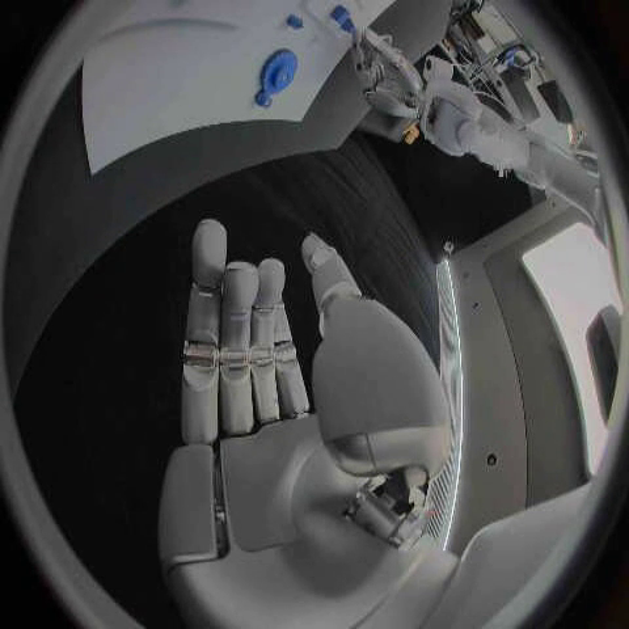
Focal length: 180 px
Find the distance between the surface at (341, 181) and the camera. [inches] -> 44.5 inches.
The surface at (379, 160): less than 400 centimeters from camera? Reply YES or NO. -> YES.
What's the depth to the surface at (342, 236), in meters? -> 0.980 meters.
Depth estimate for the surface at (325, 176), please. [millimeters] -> 1029 millimeters.
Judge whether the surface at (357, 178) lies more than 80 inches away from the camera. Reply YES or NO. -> NO.
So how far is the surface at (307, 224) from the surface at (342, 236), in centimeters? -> 25.2 centimeters.
